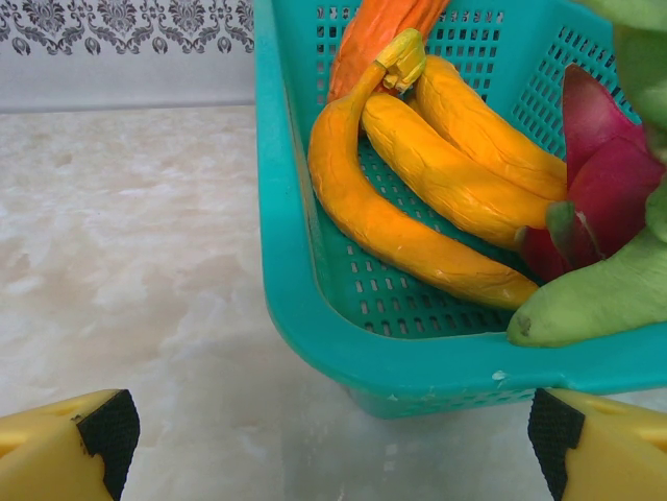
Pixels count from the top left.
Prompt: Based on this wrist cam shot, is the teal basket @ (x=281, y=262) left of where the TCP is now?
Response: Yes

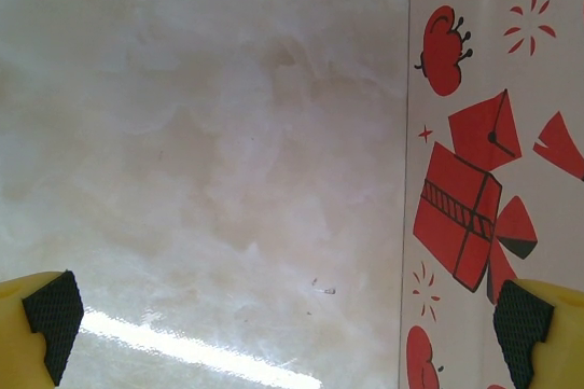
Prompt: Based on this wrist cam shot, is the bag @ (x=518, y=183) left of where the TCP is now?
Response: No

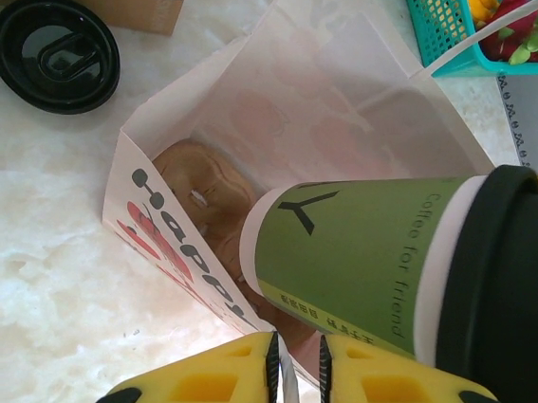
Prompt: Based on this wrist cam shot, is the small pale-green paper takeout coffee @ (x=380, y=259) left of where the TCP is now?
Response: No

